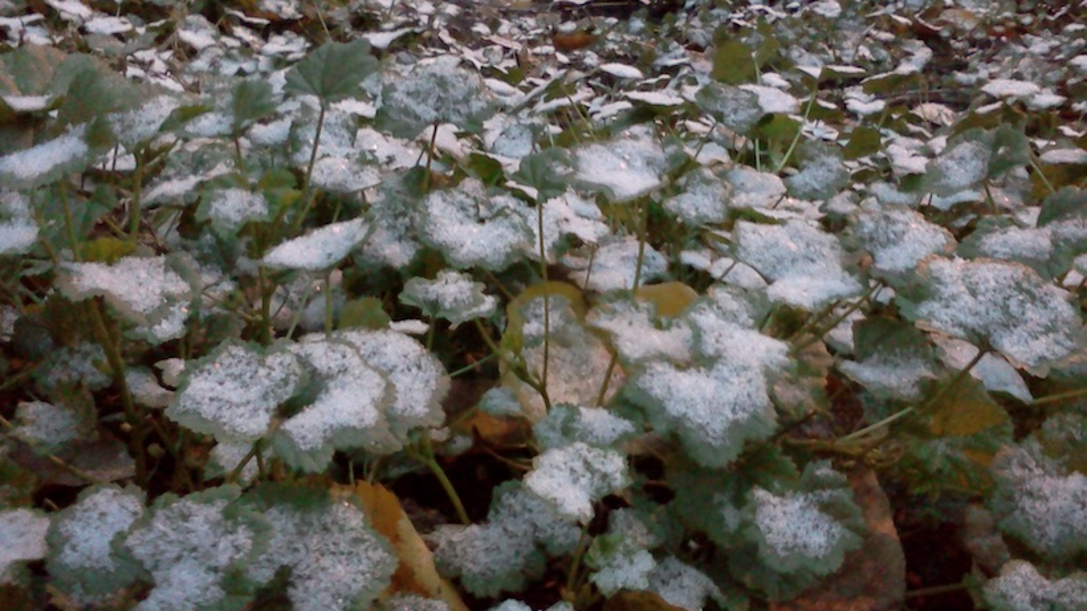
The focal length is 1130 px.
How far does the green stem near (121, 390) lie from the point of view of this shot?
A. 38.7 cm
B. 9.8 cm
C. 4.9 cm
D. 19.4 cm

A. 38.7 cm

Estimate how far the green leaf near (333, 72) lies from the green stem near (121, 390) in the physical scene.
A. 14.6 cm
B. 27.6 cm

A. 14.6 cm

